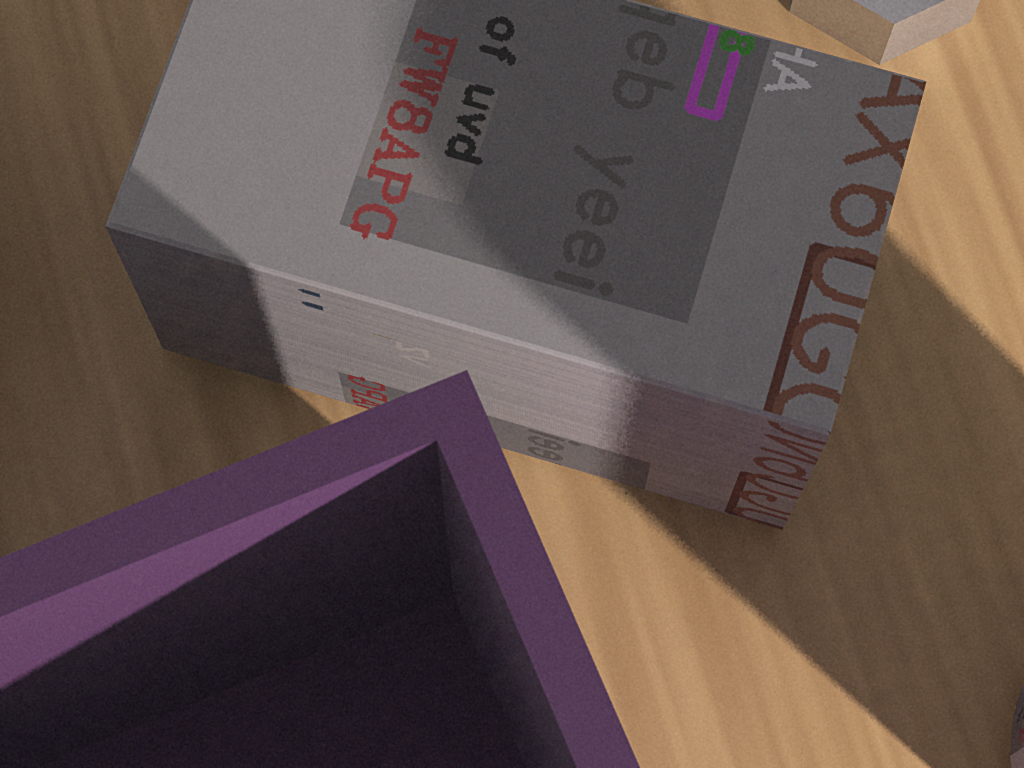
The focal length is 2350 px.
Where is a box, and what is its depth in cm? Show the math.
Position in the image: (526, 223)
Endpoints: (151, 104), (864, 308)
Size in pixels = sqrt((864 - 151)^2 + (308 - 104)^2) = 742 px
True size ≈ 13.0 cm
Distance = focal length * true size / size in pixels = 2350 * 13.0 / 742 = 41.2 cm
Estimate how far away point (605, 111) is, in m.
0.414
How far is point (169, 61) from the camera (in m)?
0.417
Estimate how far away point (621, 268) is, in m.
0.406
